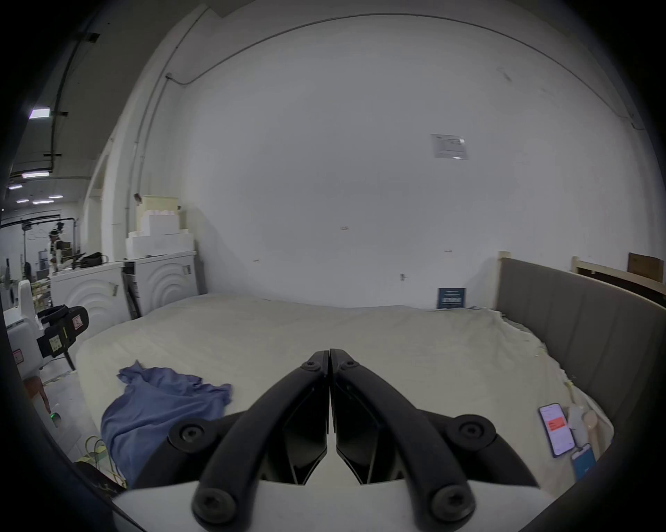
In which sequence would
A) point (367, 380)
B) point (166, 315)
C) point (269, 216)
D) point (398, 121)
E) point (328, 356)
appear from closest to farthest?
point (367, 380), point (328, 356), point (166, 315), point (398, 121), point (269, 216)

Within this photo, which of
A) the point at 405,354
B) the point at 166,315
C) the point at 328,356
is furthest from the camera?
the point at 166,315

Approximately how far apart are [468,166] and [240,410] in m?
1.482

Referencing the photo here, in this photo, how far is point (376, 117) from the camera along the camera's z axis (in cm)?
97.9

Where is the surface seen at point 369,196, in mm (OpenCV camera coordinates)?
(206, -405, 1075)

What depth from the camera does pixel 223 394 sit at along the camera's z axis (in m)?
0.404

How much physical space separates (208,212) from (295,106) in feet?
3.577

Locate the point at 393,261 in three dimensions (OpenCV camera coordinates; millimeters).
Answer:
(344, -30, 1091)

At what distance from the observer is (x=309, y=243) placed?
1.210 metres

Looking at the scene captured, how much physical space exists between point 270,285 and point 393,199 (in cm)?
97.9

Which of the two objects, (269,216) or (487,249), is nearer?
(487,249)

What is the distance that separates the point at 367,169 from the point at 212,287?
5.040 ft

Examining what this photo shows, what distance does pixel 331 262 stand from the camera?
1189mm

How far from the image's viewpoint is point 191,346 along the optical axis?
0.606 metres

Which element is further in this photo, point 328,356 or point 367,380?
point 328,356

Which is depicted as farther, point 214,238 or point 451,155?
point 214,238

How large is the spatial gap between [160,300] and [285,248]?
100.7cm

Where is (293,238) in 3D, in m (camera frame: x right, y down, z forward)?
(-0.252, -0.177, 1.234)

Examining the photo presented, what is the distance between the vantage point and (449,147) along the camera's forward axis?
897mm

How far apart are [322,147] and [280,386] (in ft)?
4.282

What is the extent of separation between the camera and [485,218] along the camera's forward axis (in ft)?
2.962

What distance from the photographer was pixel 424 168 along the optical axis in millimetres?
963

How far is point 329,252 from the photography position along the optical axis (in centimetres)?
118.4
